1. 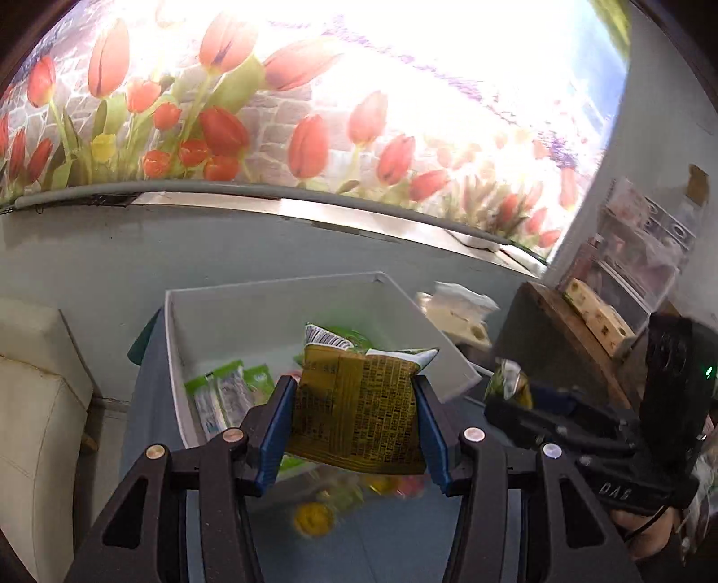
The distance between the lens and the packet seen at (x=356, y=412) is 0.102 m.
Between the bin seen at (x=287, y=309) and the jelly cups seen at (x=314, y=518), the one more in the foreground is the jelly cups.
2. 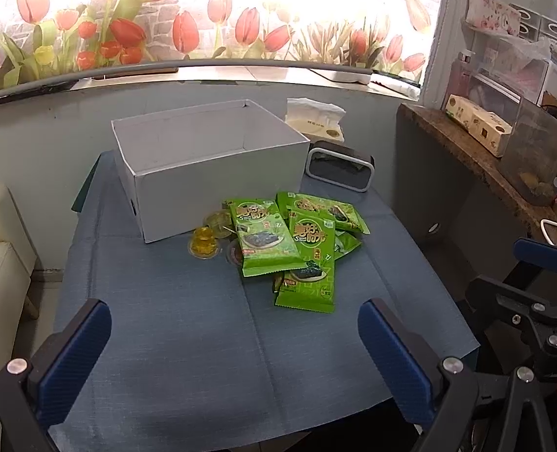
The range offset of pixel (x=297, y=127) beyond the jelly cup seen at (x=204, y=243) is 0.202 m.
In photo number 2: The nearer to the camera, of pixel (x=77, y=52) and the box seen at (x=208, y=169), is the box seen at (x=208, y=169).
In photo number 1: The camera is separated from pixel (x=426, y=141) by 0.389 m.
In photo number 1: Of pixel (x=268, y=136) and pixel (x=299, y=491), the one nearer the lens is pixel (x=299, y=491).
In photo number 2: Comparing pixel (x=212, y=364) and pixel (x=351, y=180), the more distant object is pixel (x=351, y=180).
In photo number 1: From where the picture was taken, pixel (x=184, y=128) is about 0.265 m away.
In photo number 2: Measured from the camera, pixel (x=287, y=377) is 0.309 m away.
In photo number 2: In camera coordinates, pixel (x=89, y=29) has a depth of 0.441 m.
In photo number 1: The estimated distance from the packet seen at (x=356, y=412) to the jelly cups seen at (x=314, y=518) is 0.209 m.
